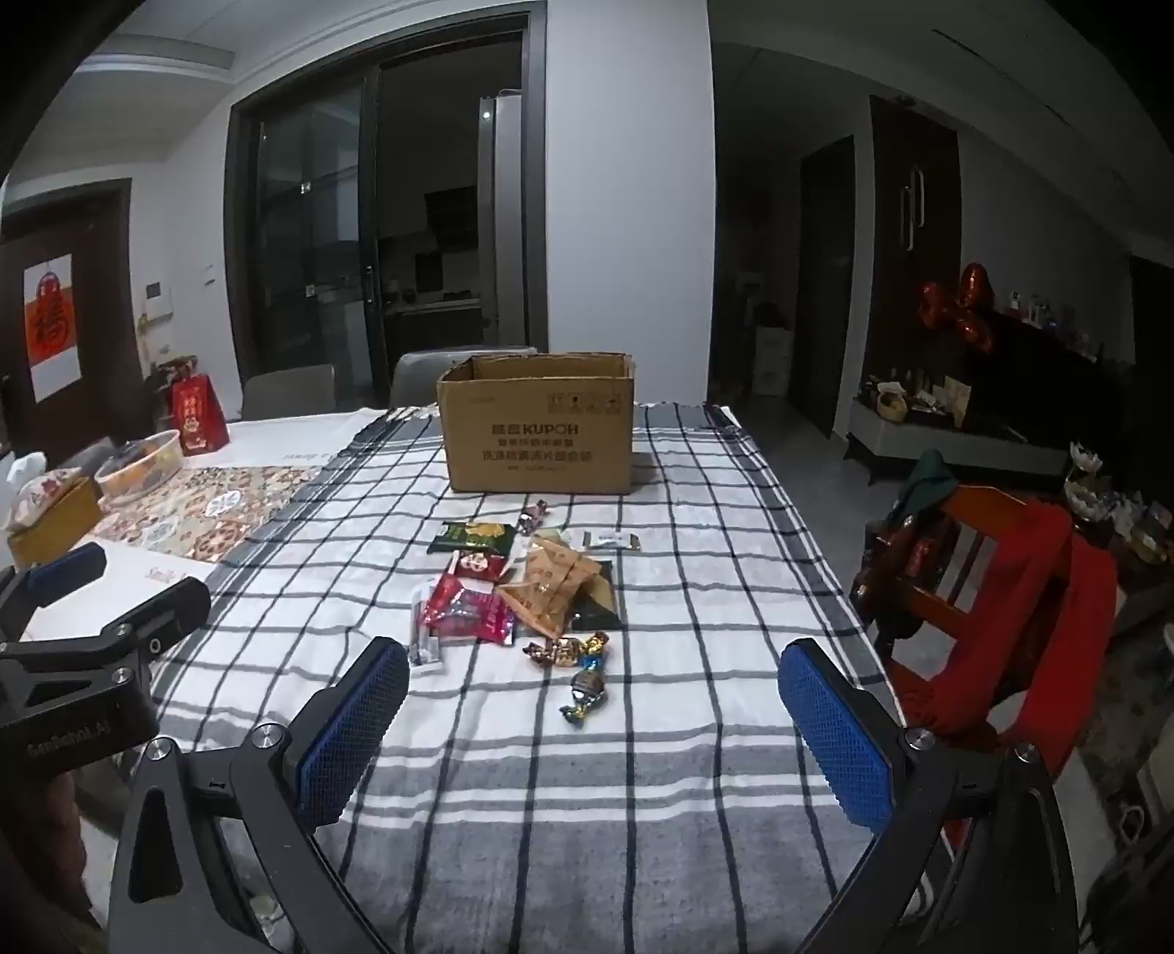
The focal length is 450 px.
Q: With axes x right, y down, z forward, give the vector in inches that goes from the camera to the tan packet.
A: (-1.2, 2.2, 14.8)
